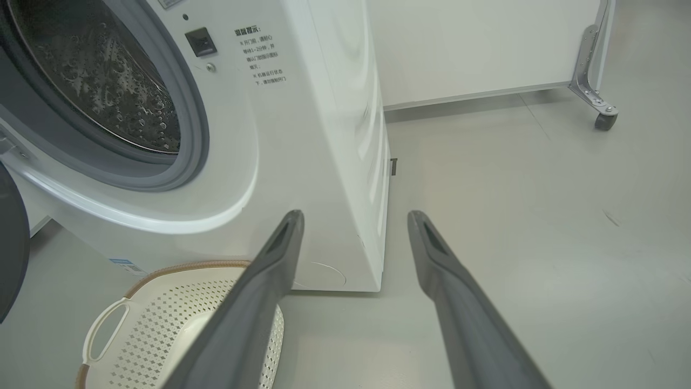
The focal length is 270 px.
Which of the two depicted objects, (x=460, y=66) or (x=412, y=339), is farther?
(x=460, y=66)

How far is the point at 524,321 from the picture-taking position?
41.6cm

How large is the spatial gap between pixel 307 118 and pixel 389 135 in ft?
2.491

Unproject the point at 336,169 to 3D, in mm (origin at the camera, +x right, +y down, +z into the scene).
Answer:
(-9, -49, 296)

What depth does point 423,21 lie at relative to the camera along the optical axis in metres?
0.723

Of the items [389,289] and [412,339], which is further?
[389,289]

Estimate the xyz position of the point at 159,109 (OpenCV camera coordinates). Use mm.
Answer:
(-325, -184, 459)

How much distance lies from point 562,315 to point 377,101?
536 mm

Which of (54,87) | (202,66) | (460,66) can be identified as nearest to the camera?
(202,66)

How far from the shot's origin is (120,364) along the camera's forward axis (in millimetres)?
428

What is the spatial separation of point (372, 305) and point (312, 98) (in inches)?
15.37

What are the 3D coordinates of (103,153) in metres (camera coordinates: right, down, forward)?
(-0.397, -0.099, 0.425)

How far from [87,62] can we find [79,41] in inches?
1.29

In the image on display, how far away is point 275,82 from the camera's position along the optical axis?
237 mm

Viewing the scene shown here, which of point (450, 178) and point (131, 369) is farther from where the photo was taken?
point (450, 178)

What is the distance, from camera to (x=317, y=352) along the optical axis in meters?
0.461

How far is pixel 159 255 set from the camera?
19.55 inches

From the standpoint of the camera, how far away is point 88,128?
43.0cm

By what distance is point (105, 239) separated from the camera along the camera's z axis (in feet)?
1.625

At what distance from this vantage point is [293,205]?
34.2 cm

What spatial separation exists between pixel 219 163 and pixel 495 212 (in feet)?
1.857

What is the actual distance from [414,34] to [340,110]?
626 mm

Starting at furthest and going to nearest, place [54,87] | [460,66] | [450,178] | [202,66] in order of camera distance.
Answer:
[460,66] > [450,178] > [54,87] > [202,66]
